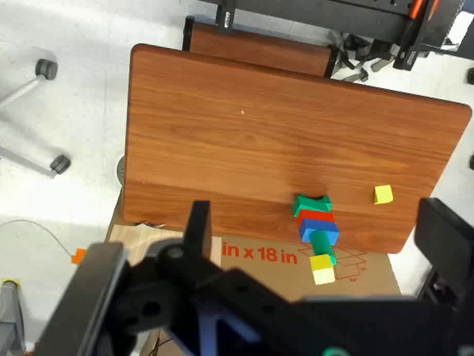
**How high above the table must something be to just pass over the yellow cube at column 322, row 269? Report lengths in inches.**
8.3 inches

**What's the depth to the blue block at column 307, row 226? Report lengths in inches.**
25.2 inches

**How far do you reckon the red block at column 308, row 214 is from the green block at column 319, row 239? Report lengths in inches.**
2.4 inches

